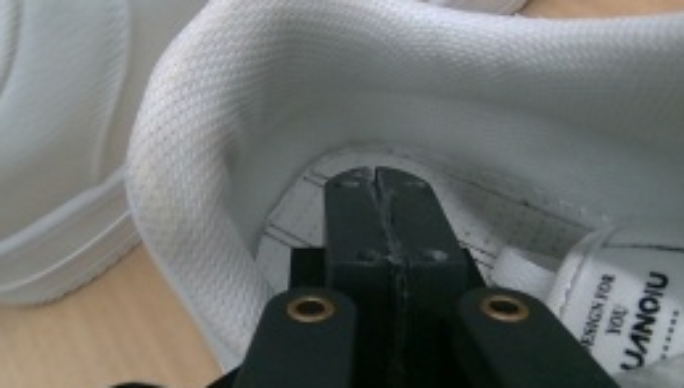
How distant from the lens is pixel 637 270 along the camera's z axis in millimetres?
120

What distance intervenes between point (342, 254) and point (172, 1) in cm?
9.0

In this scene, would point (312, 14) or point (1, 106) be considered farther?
point (1, 106)

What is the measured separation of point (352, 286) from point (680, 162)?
0.247 ft

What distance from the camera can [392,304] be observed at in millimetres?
81

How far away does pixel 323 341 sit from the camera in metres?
0.066

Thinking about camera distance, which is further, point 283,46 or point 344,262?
point 283,46

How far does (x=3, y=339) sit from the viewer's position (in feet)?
0.646

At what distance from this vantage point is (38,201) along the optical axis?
0.160 meters

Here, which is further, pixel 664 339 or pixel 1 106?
pixel 1 106

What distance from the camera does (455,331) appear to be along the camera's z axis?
0.072 meters

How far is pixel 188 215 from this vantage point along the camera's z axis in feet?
0.311

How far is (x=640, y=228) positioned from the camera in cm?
12.8

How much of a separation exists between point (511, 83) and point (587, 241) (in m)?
0.043

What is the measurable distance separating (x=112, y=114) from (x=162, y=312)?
70 mm

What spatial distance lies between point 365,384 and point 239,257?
3.2 centimetres

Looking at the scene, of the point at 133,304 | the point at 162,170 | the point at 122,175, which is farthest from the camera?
the point at 133,304

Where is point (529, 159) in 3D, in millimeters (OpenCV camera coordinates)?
(44, -8, 135)

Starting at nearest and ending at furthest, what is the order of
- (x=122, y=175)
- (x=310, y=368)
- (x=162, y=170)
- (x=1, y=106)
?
1. (x=310, y=368)
2. (x=162, y=170)
3. (x=1, y=106)
4. (x=122, y=175)

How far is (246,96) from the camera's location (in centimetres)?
10.5

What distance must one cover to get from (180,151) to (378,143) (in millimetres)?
65

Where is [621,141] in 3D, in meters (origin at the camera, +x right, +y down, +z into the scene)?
(0.056, -0.011, 0.117)

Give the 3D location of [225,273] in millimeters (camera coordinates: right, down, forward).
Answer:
(-20, 13, 98)
